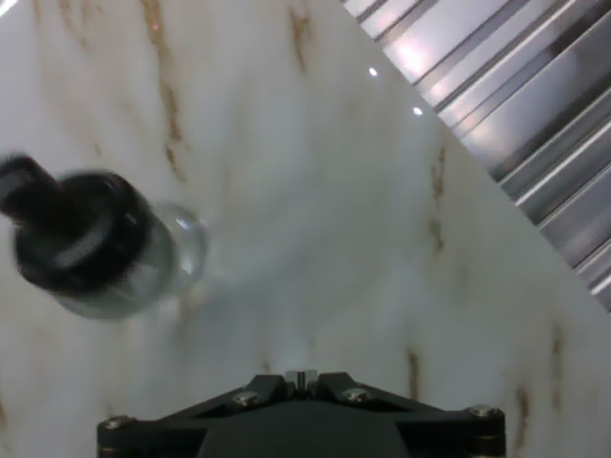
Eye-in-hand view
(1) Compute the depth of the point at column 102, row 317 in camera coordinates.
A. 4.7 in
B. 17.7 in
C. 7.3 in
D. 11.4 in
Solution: D
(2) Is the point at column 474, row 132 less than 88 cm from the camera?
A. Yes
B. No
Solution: A
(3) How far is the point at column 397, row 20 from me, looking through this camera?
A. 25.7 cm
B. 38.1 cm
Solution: B
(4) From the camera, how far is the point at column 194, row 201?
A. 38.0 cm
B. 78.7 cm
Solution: A
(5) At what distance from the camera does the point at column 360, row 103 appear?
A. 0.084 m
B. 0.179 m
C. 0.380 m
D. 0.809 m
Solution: C
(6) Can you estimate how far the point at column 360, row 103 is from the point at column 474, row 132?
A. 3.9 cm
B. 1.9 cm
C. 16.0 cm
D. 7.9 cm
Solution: D
